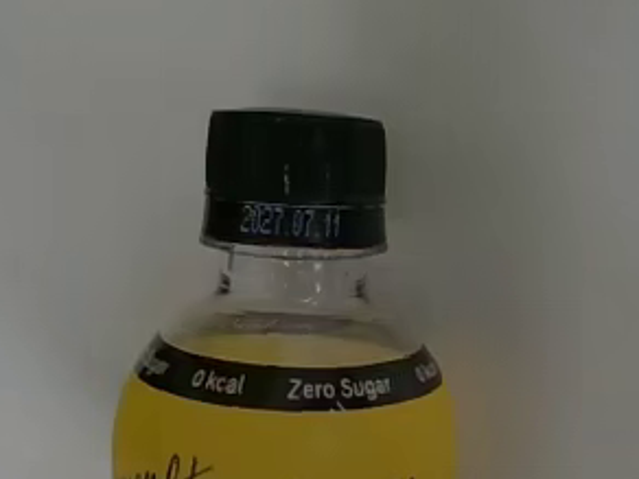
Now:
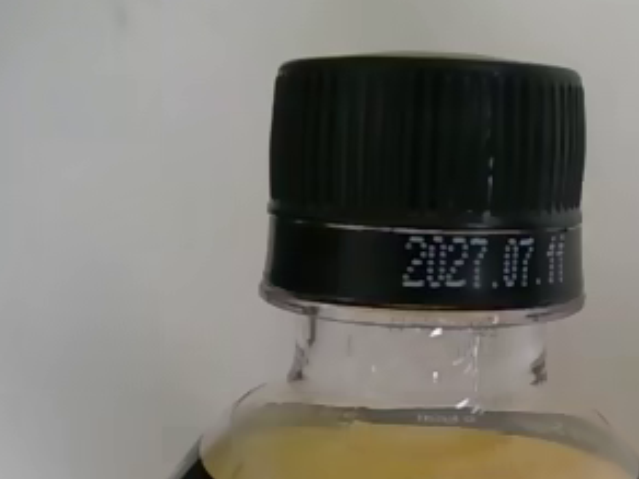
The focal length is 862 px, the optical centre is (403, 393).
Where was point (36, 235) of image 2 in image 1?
out of view
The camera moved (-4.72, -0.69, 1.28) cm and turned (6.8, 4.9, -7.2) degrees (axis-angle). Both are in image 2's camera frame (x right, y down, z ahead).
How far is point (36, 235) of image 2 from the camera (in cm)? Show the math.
In image 1: out of view, so can't triangulate
Depth by eye ≈ 20.3 cm
